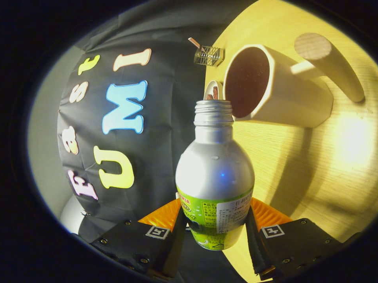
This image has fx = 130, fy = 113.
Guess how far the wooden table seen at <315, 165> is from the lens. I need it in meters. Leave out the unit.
0.124
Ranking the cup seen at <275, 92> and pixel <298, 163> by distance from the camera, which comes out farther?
pixel <298, 163>
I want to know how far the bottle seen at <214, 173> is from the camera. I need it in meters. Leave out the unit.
0.076
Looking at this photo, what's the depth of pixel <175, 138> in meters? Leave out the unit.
0.743
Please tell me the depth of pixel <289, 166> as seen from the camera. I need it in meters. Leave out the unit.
0.178
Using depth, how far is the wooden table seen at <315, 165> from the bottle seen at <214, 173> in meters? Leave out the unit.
0.182
